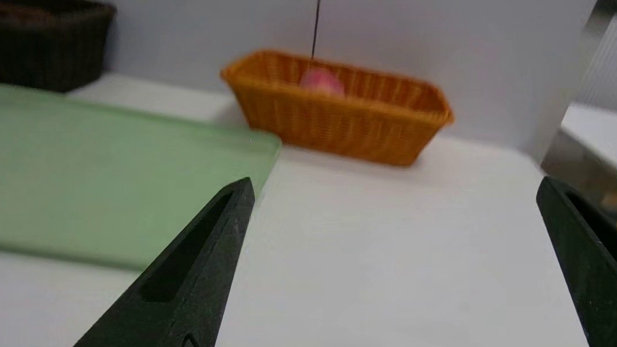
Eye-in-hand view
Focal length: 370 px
Where should a robot be, left or right of the green tray at (110, 172), to pull it away from the side edge of the picture it's nearest?
right
Suppose two copies of the green tray at (110, 172) slid sideways at the same speed in opposite directions. Which way, right or left, is the one that exits the photo last going?
right
